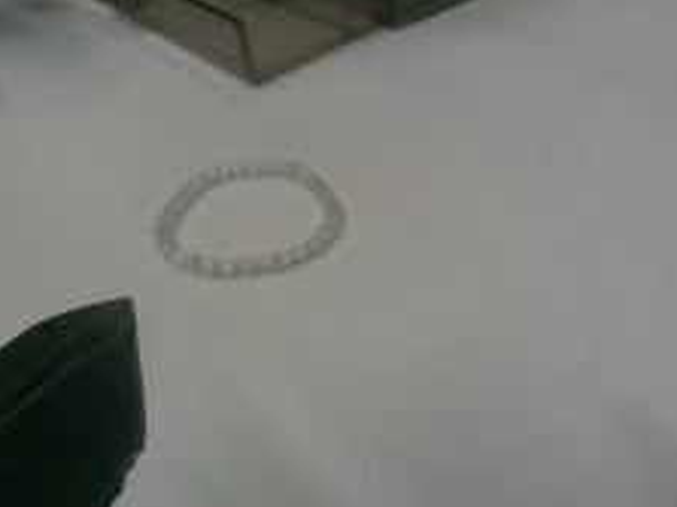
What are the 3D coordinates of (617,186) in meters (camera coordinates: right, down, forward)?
(0.102, -0.024, 0.234)

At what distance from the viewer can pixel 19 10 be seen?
15.92 inches

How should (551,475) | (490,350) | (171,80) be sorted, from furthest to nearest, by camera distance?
(171,80) → (490,350) → (551,475)

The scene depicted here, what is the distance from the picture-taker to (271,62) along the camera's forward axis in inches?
12.34

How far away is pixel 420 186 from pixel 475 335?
75 millimetres

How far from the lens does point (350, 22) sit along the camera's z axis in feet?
1.106

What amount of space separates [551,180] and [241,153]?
12.2 centimetres

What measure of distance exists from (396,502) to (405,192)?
121 mm

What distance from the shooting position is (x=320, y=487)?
15.6 cm

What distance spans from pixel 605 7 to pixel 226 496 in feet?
1.070

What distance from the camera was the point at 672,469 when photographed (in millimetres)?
150

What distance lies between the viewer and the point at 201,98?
308mm

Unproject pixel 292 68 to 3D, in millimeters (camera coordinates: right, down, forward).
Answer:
(-21, -89, 325)

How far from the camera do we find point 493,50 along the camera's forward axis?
1.071 feet

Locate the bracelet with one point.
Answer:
[247,217]

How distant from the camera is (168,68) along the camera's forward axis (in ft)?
1.095

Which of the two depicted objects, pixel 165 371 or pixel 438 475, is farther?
pixel 165 371
